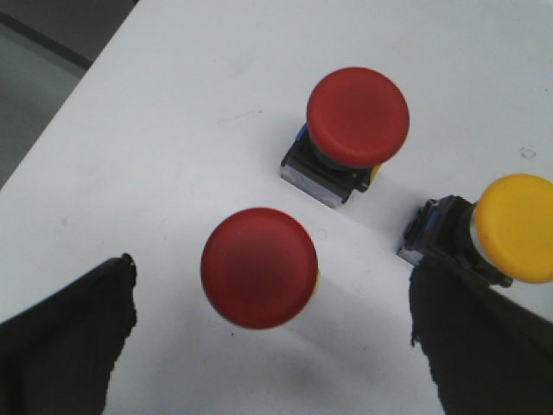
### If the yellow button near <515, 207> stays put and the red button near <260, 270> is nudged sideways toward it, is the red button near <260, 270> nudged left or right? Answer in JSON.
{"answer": "right"}

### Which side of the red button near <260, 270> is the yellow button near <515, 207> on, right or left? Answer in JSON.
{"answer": "right"}

